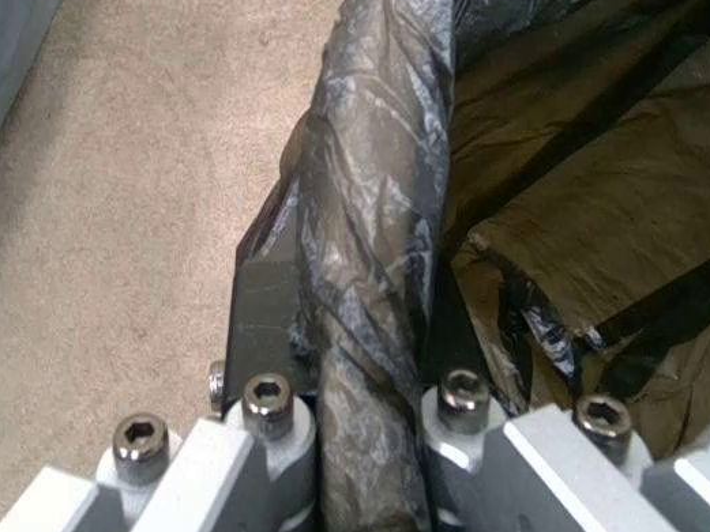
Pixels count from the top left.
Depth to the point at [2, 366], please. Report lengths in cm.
61.3 cm

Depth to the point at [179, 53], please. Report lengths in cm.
85.2 cm

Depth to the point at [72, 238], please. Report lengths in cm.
69.1 cm

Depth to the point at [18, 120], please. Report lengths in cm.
78.1 cm

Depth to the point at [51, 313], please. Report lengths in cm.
64.3 cm

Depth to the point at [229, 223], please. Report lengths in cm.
70.4 cm

